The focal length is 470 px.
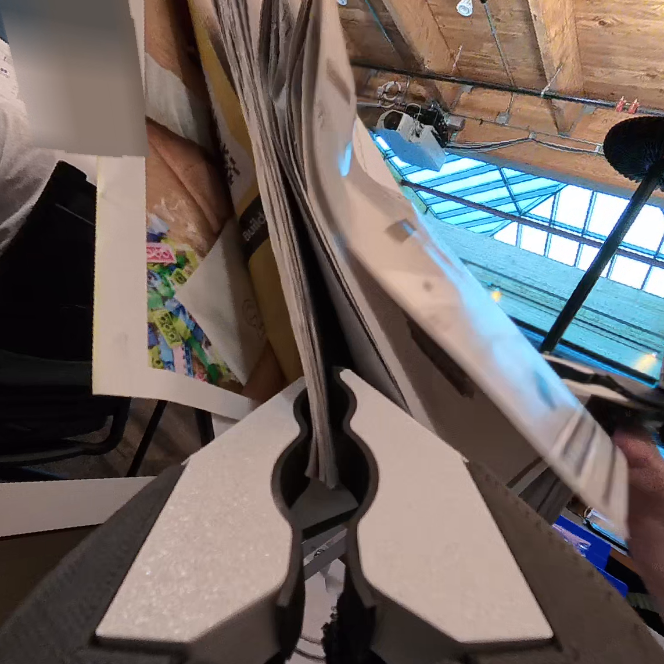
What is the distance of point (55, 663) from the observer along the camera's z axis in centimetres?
5.3

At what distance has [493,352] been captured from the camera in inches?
6.76

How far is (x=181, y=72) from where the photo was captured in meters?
0.158

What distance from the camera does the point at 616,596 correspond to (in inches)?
2.49

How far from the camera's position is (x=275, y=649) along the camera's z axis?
67mm

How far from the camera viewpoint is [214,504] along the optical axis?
0.080 m

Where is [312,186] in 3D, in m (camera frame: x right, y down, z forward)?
(-0.006, -0.039, 0.143)

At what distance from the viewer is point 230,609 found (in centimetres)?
6.0

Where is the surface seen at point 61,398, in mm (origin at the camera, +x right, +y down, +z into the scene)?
(-652, 170, 1110)

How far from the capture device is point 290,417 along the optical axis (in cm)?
10.7

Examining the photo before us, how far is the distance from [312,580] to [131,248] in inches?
14.47

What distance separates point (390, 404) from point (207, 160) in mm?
98

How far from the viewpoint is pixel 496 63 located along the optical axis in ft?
15.668

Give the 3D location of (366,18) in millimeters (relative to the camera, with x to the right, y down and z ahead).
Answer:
(330, -2865, 5141)

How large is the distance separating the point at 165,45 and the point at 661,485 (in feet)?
1.581
